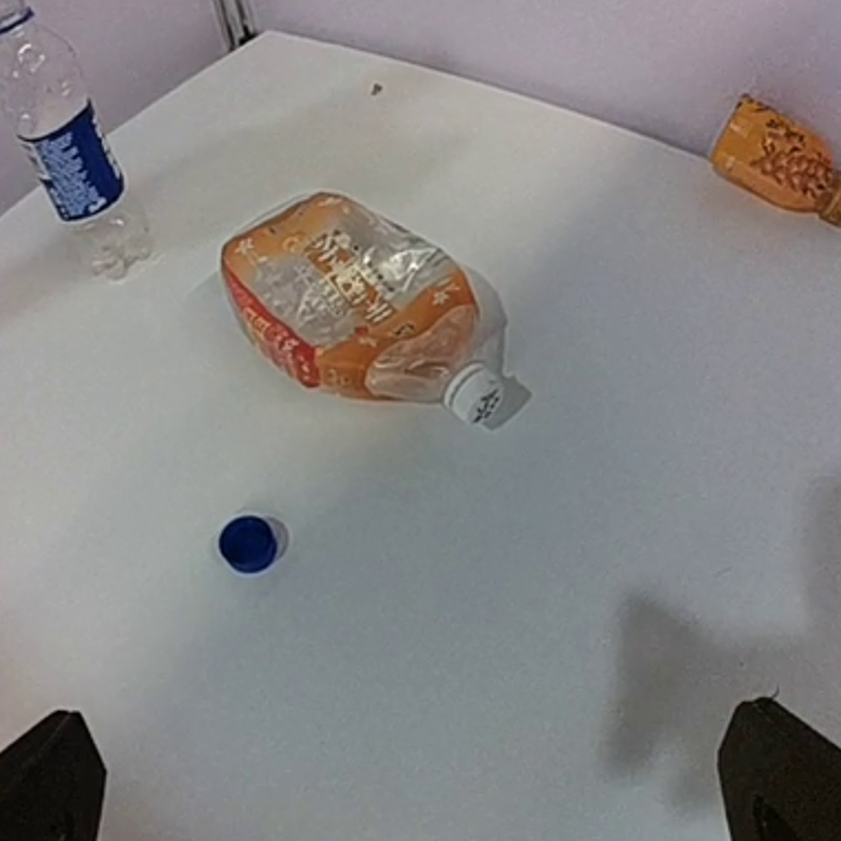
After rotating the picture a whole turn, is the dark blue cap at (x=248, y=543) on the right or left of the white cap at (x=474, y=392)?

left

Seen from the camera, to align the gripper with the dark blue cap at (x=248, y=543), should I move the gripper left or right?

left

